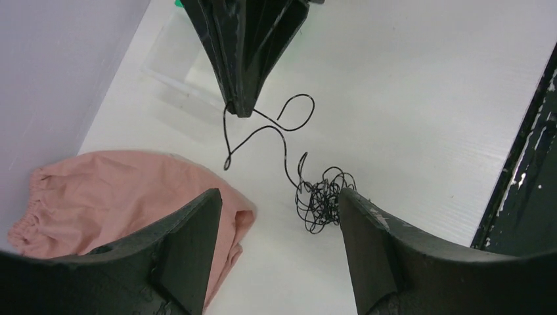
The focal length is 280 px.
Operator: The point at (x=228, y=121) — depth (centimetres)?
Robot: 46.0 centimetres
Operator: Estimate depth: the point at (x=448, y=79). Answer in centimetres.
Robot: 34.1 centimetres
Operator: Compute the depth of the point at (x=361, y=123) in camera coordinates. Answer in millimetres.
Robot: 372 millimetres
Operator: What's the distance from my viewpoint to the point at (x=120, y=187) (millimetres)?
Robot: 498 millimetres
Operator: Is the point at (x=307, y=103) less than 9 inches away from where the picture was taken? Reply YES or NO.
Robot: NO
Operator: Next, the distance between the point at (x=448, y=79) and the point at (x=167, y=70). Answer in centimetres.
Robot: 42.4 centimetres
